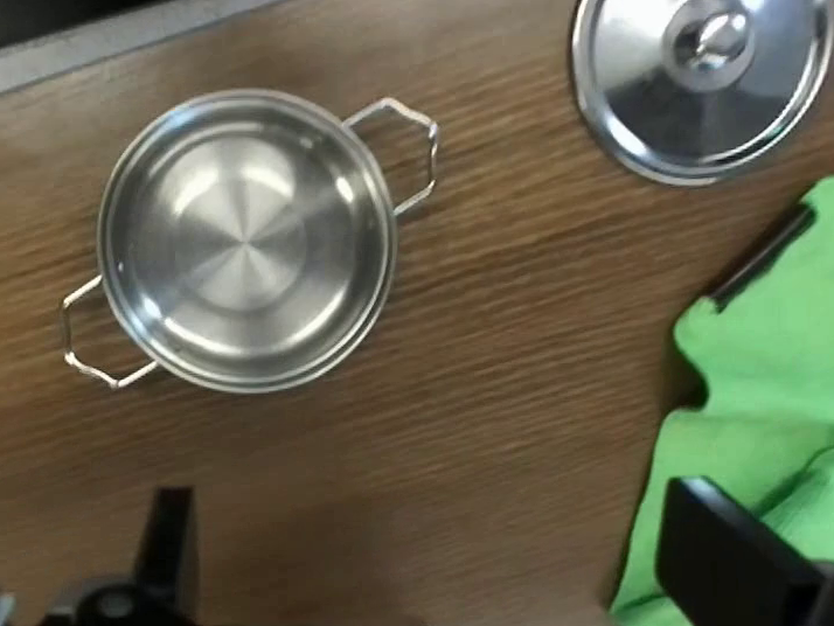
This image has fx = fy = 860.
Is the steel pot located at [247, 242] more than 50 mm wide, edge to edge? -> Yes.
